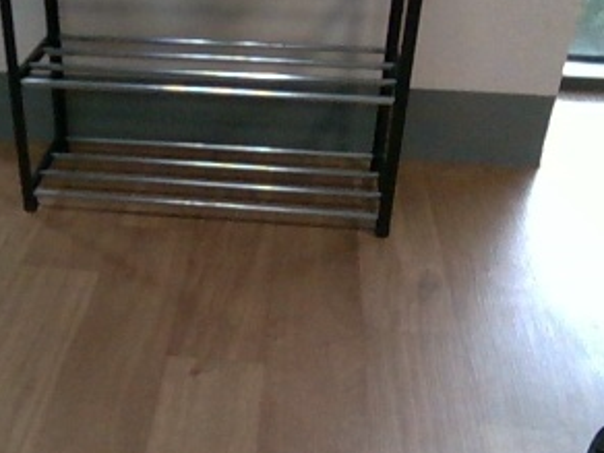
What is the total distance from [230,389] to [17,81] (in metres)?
0.592

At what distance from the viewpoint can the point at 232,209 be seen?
1.167 m

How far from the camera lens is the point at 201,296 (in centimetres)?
98.1

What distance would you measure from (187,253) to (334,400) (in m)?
0.319

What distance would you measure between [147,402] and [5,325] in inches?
8.29

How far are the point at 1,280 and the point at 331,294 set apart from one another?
40.6 centimetres

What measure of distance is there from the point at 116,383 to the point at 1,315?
18.5 cm

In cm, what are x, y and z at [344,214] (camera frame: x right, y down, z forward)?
(5.5, -1.6, 115.6)

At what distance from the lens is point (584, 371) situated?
91.9 centimetres

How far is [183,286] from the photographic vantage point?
996 mm

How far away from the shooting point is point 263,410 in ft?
2.679

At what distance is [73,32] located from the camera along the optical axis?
128.5cm

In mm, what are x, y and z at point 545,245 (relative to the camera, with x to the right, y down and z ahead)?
(319, 26, 1157)

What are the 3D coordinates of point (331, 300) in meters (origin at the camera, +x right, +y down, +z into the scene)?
(0.033, 0.089, 0.996)

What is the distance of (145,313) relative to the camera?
94.1 cm

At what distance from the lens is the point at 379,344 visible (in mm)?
930

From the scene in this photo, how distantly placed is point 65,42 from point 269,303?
596mm

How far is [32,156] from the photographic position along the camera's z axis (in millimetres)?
1293
